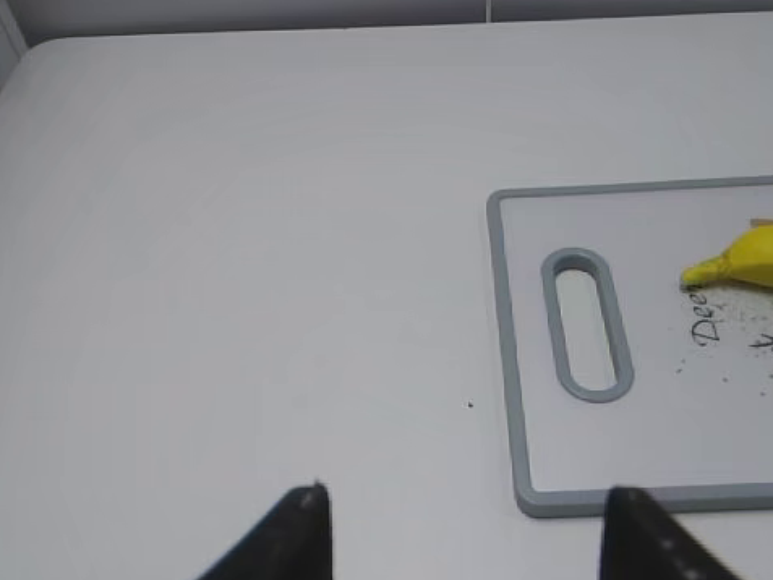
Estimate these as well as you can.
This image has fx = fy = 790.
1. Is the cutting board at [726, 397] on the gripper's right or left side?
Right
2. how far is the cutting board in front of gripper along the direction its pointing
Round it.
27 centimetres
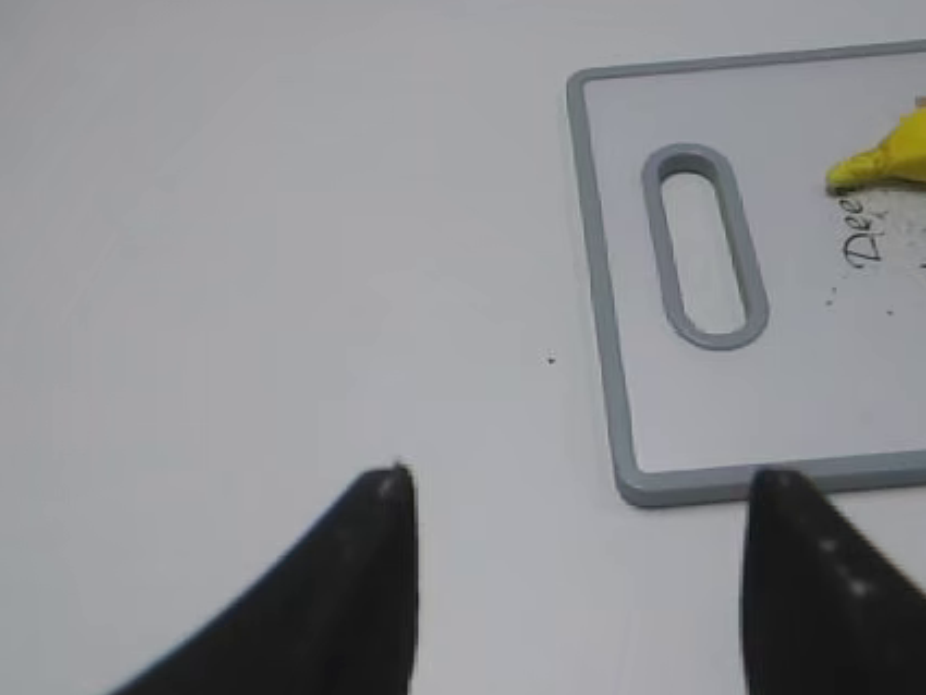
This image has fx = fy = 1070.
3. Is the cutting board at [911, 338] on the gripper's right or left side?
Right
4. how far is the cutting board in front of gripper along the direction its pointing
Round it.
27 centimetres
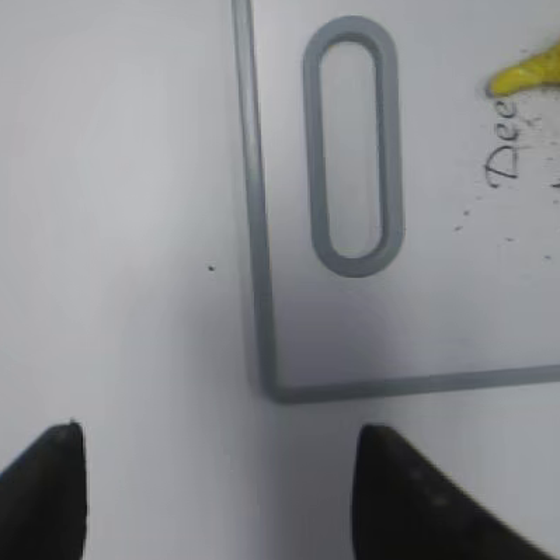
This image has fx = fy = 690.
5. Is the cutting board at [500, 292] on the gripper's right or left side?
Right
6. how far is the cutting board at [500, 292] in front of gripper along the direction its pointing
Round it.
19 centimetres
